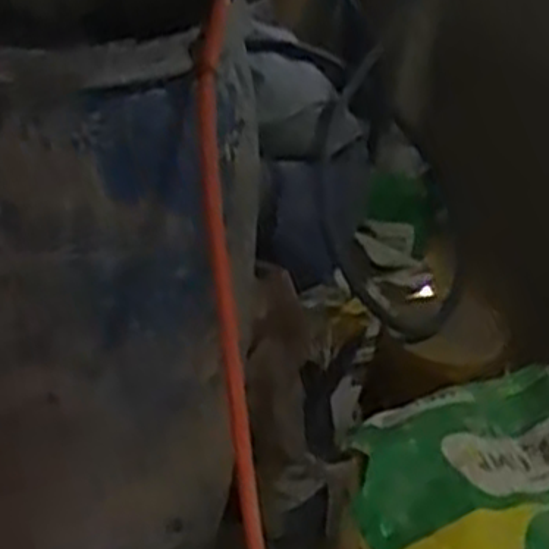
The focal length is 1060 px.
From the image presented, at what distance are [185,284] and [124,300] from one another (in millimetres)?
77

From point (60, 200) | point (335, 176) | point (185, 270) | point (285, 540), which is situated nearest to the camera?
point (60, 200)

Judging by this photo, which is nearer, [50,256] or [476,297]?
[50,256]

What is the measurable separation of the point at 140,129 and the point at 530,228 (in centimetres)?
82.2

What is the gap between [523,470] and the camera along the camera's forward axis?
1113 millimetres

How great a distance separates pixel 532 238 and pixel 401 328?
258mm

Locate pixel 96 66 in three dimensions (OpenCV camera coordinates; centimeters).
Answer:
(-19.3, -22.4, 116.4)

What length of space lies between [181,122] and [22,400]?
446 mm

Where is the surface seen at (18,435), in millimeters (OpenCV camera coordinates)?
(-352, 221, 1443)

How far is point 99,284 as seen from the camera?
1.242 metres

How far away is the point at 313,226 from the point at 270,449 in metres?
0.400

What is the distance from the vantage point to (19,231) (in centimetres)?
113.8

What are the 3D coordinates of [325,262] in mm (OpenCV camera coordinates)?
(80, -19, 1679)

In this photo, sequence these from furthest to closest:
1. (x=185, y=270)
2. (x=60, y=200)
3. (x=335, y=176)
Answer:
(x=335, y=176) → (x=185, y=270) → (x=60, y=200)

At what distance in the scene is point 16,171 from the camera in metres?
1.112

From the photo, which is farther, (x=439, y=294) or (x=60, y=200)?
(x=439, y=294)

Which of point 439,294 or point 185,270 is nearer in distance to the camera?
point 185,270

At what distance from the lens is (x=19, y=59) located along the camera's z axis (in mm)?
1109

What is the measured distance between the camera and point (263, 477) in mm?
1792

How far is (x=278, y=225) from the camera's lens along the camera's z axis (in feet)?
5.310

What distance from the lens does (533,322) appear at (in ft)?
5.516

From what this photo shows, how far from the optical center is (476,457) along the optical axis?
1.067 m

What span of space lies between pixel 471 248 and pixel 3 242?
0.930m
